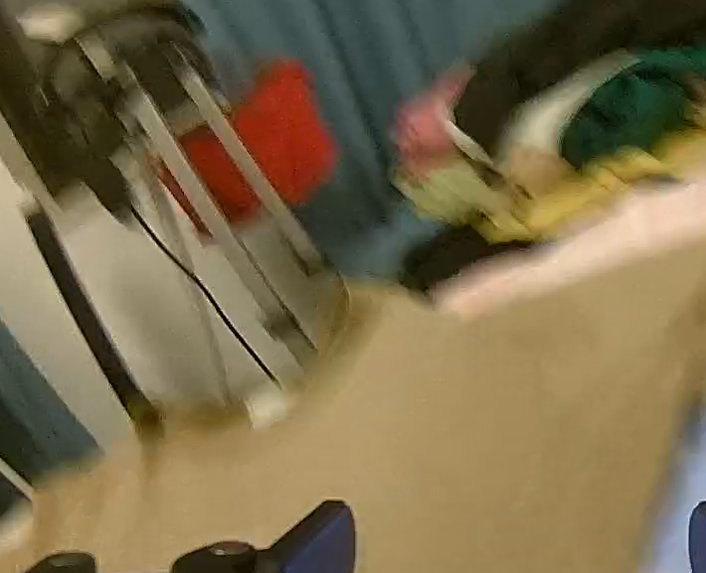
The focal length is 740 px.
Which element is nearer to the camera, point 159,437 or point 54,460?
point 159,437

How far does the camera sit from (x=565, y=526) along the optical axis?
0.937 feet

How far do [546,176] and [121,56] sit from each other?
26.37 inches

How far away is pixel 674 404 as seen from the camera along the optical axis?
297 millimetres

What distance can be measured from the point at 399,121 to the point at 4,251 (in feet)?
4.036

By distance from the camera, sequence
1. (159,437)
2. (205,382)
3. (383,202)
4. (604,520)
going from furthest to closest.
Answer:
(205,382)
(383,202)
(159,437)
(604,520)

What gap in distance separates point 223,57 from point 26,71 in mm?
812

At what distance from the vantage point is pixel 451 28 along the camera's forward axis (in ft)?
4.561

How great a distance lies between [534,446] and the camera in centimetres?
32.8

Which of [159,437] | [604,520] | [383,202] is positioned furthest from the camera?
[383,202]

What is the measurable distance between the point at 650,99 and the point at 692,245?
2.291 feet

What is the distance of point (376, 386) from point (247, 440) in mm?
103

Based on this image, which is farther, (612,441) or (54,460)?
(54,460)

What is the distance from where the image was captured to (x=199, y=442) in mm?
510

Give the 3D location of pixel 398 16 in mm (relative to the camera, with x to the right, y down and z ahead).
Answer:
(71, -533, 1392)

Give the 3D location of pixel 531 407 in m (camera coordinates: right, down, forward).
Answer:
(0.086, 0.059, 0.348)

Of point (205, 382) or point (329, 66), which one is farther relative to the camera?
point (205, 382)

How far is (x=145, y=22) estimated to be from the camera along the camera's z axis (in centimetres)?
115.9

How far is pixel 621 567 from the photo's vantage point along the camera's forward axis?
0.255m

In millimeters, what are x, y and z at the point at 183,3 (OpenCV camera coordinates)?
(-362, -565, 1390)

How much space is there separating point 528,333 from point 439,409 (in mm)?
63

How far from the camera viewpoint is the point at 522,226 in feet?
3.503

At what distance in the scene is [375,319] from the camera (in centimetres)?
49.3
